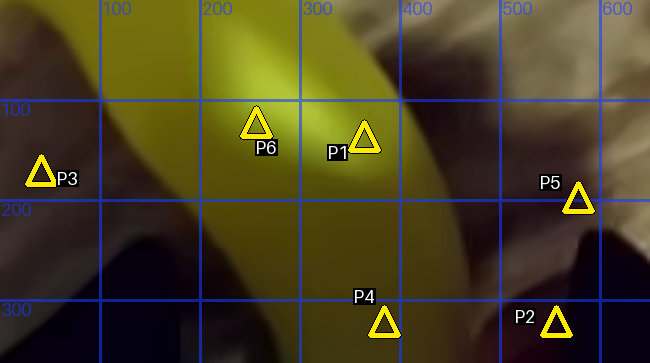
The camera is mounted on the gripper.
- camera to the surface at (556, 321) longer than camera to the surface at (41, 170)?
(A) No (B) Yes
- (B) Yes
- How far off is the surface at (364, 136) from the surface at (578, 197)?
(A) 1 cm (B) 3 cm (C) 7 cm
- (C) 7 cm
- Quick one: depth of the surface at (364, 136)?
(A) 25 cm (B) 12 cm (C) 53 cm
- (B) 12 cm
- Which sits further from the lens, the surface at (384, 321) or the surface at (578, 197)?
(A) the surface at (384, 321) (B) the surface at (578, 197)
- (B) the surface at (578, 197)
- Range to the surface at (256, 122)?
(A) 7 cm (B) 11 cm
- (B) 11 cm
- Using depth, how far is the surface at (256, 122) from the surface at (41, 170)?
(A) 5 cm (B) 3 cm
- (A) 5 cm
